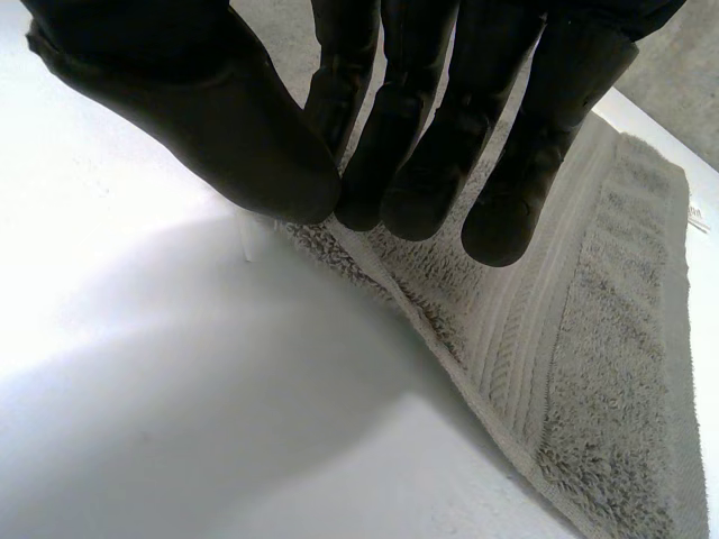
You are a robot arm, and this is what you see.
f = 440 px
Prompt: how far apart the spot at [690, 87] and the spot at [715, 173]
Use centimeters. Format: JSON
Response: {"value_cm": 11.0}

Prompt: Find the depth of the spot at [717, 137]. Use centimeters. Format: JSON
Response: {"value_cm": 52.6}

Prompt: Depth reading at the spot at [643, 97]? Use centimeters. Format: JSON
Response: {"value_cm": 57.2}

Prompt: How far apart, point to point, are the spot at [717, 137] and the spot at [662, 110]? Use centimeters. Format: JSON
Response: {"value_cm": 7.0}

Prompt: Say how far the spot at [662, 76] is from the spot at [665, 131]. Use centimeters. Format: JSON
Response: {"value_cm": 6.9}

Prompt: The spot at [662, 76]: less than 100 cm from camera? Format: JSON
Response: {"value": true}

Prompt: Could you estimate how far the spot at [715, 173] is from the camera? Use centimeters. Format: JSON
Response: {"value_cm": 52.5}

